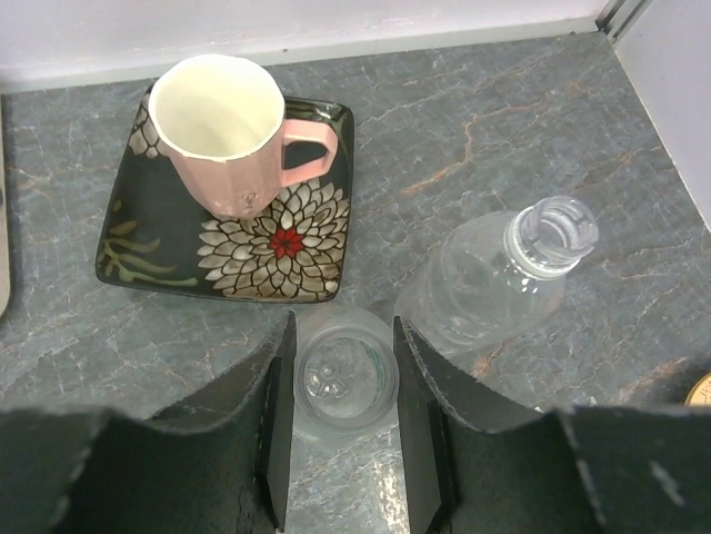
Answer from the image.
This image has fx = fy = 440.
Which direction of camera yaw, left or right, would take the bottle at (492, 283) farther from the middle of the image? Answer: Left.
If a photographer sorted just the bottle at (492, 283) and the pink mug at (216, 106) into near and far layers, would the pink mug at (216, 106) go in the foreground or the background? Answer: The background.
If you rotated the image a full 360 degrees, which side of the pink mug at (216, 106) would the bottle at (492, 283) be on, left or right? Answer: Right.
